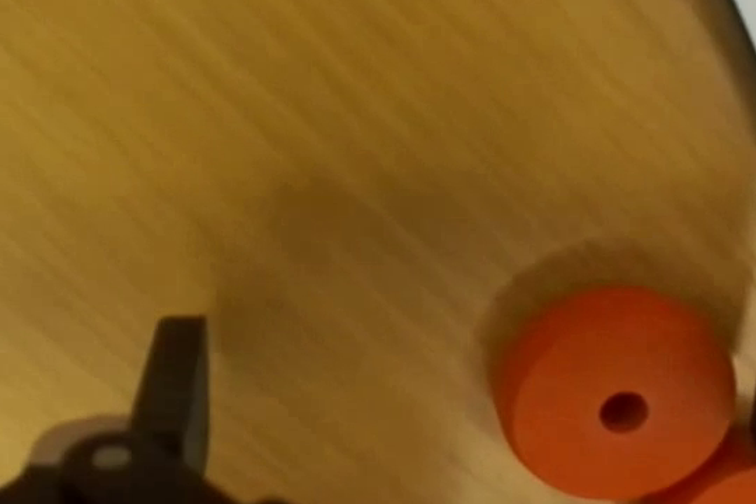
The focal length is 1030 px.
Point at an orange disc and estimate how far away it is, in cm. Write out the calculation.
Position in the image: (615, 380)
Edges: (505, 430), (726, 356)
Apparent size = √((726 − 505)² + (430 − 356)²) = 233 px
Real size ≈ 3.6 cm
Distance from the camera = focal length × real size ÷ apparent size = 1030 × 3.6 ÷ 233 = 15.9 cm
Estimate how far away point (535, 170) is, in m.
0.156
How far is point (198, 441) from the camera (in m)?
0.137
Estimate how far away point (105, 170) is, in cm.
15.7
